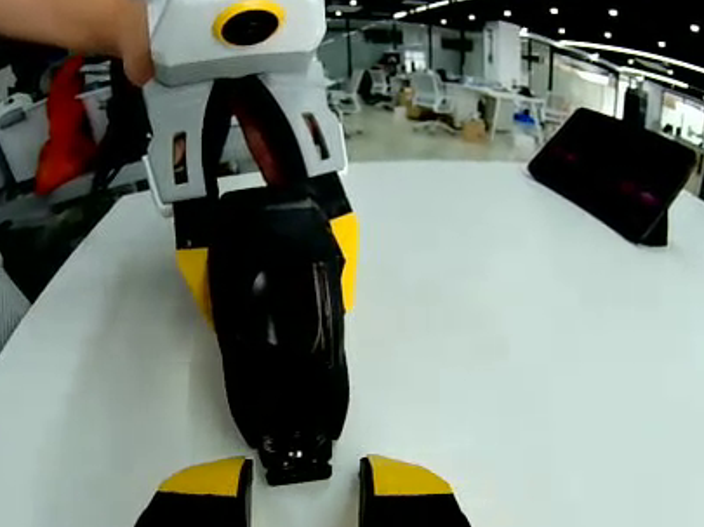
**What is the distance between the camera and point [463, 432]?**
About 6 inches from the camera.

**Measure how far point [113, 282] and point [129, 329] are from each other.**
My estimate is 3 inches.

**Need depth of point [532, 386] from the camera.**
6 inches or so.

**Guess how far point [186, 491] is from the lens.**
Close to 3 inches.

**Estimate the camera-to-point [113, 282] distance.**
I'd say 9 inches.

